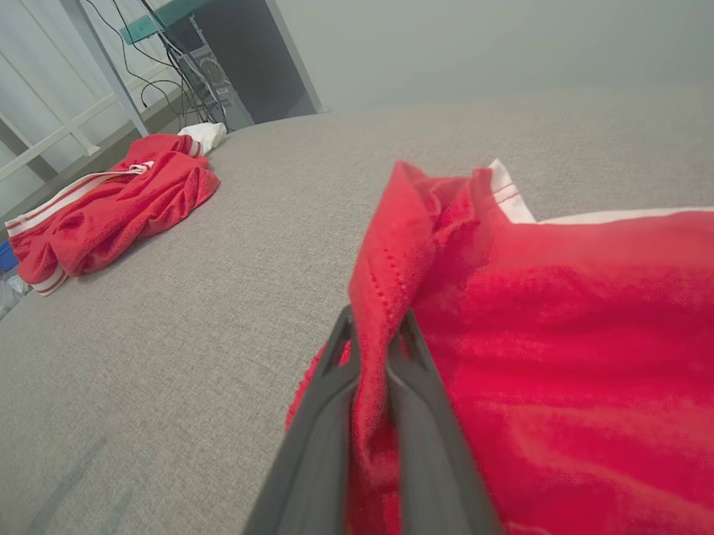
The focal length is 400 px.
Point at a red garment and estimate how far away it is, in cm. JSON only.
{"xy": [122, 204], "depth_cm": 34.0}
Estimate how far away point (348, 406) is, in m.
0.074
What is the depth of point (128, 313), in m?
0.284
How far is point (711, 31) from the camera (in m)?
0.423
